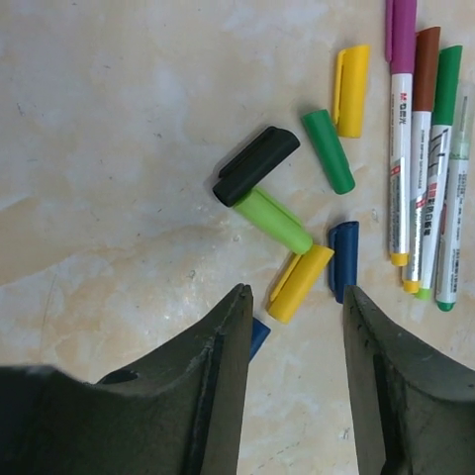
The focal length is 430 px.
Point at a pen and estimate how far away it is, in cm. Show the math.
Position in the image: (429, 35)
Endpoints: (409, 292), (428, 29)
Size in pixels = √((428 - 409)² + (292 - 29)²) = 264 px
True size ≈ 13.8 cm
Depth = focal length · true size / size in pixels = 430 · 13.8 / 264 = 22.5 cm
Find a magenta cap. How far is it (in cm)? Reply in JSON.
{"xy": [401, 45], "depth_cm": 20.6}
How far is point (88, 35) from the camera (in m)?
0.144
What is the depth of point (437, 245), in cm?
24.7
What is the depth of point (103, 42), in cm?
14.6
